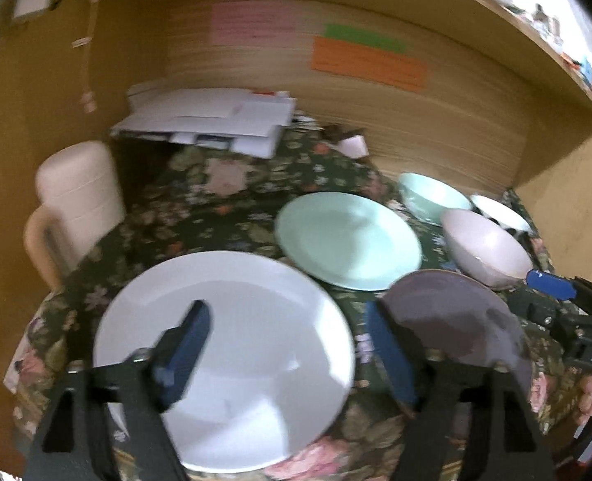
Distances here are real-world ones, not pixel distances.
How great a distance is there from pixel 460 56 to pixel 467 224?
315mm

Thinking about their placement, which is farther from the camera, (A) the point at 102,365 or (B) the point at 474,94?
(B) the point at 474,94

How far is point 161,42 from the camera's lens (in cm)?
28.2

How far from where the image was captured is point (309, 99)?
1.256 feet

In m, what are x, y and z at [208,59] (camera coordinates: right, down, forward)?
(-0.145, -0.306, 0.330)

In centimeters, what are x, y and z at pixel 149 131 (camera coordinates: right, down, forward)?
(-16.3, -12.2, 22.8)

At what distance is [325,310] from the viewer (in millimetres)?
206

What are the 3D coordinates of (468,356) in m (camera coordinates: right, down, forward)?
(0.171, 0.114, 0.188)

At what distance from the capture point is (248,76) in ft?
1.166

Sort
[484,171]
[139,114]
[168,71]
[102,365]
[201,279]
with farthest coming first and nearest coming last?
1. [484,171]
2. [168,71]
3. [139,114]
4. [201,279]
5. [102,365]

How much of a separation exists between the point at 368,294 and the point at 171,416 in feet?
0.684

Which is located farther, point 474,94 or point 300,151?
point 474,94

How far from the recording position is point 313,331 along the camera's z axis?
0.643 ft

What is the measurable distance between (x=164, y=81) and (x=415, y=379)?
1.633 feet

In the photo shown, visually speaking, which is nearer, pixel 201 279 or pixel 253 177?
pixel 201 279

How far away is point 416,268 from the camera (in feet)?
0.889

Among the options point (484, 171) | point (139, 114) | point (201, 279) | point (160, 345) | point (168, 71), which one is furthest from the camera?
point (484, 171)

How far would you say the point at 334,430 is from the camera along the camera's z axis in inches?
5.55

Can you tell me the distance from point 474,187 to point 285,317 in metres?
0.522

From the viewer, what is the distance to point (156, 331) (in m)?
0.182

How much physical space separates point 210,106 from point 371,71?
272 mm

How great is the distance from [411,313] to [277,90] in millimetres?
384

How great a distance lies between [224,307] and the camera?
0.694ft
